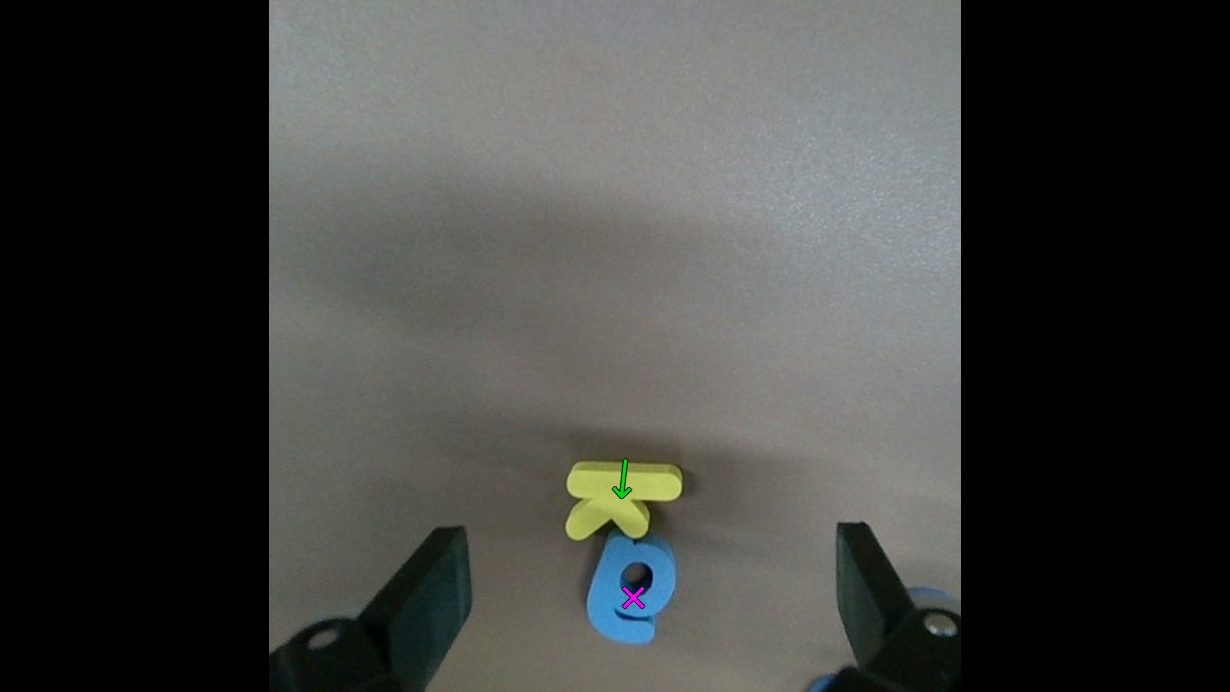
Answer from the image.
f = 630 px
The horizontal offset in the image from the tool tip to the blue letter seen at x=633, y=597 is 0.8 centimetres to the left.
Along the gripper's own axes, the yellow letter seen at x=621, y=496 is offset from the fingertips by 1.1 centimetres to the left, 0.2 centimetres up and 2.0 centimetres forward.
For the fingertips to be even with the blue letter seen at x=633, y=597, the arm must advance 2.1 centimetres.
